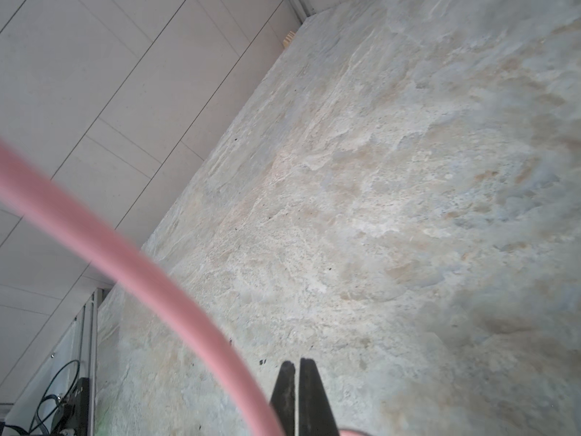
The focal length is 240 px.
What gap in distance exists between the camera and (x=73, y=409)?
33.2cm

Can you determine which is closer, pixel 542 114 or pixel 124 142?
pixel 542 114

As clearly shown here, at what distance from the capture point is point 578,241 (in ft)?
0.401

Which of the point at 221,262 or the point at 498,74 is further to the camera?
the point at 221,262

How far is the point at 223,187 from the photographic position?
405 millimetres

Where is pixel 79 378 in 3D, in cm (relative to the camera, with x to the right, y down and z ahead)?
(-33.8, 24.0, 38.7)

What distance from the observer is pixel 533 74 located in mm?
181

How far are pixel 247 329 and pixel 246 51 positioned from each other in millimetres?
548

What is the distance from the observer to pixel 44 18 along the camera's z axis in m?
0.399

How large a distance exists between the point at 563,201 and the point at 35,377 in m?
0.843

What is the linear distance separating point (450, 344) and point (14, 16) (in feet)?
2.110

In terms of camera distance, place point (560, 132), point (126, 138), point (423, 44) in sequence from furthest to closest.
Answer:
point (126, 138) > point (423, 44) > point (560, 132)

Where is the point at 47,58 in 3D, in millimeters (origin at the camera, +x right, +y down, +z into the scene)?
(-378, -232, 411)

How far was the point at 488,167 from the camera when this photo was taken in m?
0.168

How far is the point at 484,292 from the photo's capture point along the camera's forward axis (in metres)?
0.134

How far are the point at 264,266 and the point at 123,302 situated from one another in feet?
1.069

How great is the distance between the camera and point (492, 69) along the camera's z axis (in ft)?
0.673

